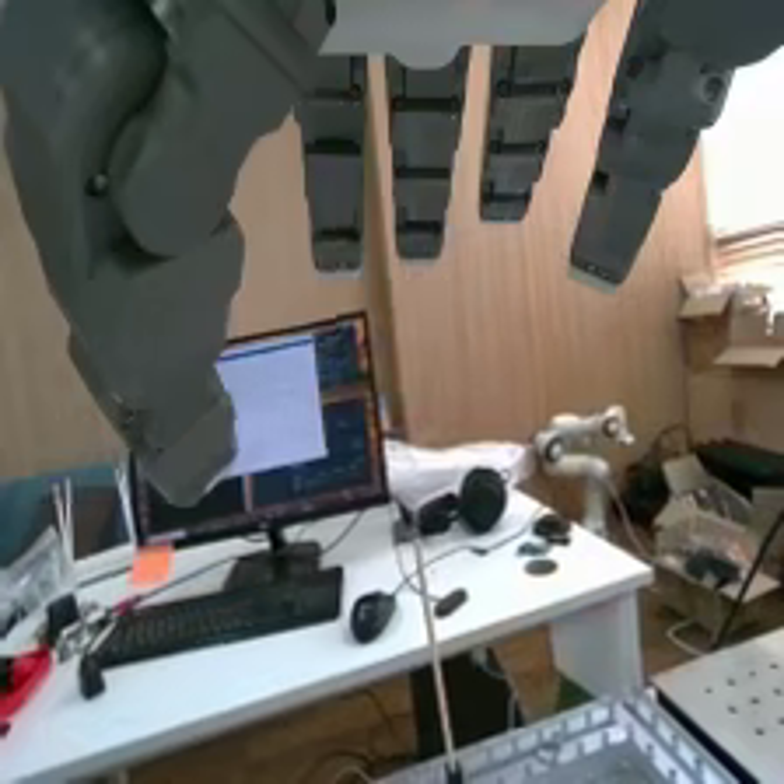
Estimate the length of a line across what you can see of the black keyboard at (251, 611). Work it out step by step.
Physical span ~ 44.7 cm
Edges: (98, 644), (341, 593)
Span in the image = sqrt((341 - 98)**2 + (644 - 593)**2) = 248 px
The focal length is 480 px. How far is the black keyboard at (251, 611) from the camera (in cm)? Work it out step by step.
Distance = focal length * physical span / span in the image = 480 * 44.7 / 248 = 86.5 cm
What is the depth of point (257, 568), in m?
1.041
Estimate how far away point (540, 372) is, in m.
2.834
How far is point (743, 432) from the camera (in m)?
2.704
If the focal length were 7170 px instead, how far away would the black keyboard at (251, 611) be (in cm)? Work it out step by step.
Distance = focal length * physical span / span in the image = 7170 * 44.7 / 248 = 1292.3 cm
